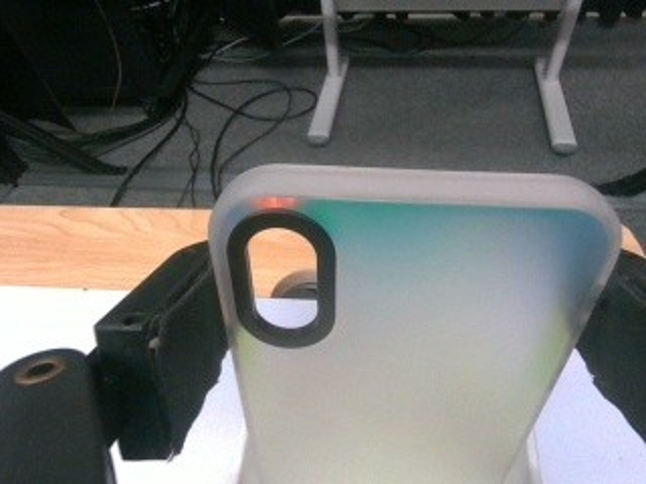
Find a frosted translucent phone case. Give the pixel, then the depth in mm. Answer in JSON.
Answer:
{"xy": [412, 333], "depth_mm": 82}

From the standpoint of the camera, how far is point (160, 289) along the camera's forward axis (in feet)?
0.25

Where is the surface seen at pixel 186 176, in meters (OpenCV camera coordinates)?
(-0.414, -0.201, 1.371)

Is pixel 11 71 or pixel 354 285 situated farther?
pixel 11 71

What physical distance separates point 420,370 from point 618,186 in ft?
4.17

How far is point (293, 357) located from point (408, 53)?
1798mm

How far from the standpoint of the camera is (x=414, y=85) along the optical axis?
1542 millimetres

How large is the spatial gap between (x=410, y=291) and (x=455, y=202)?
0.061 feet

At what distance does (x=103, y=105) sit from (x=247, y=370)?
1.76 metres

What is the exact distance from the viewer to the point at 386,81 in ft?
5.17

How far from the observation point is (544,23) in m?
1.72

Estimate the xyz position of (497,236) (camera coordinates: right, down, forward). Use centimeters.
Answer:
(2.9, -0.1, 7.0)

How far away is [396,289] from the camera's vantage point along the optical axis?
0.08 meters

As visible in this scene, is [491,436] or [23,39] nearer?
[491,436]

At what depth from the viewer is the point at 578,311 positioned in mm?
77

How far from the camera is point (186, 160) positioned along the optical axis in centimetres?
142.0

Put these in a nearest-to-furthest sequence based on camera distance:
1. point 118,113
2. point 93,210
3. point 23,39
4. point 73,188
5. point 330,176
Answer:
point 330,176 < point 93,210 < point 23,39 < point 73,188 < point 118,113

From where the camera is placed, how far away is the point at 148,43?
1418 millimetres
